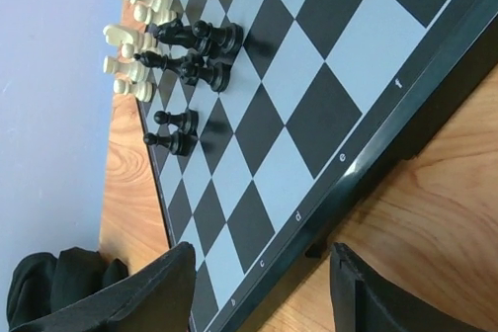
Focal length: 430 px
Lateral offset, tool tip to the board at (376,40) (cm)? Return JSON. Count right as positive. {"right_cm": 3.7}
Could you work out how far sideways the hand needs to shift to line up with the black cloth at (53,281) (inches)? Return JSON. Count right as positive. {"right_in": -8.1}
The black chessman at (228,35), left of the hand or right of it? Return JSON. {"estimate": "left"}
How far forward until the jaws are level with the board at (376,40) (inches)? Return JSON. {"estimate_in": 1.8}
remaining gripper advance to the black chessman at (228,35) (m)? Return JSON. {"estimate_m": 0.117}
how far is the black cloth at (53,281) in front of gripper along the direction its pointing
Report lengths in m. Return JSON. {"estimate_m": 0.117}
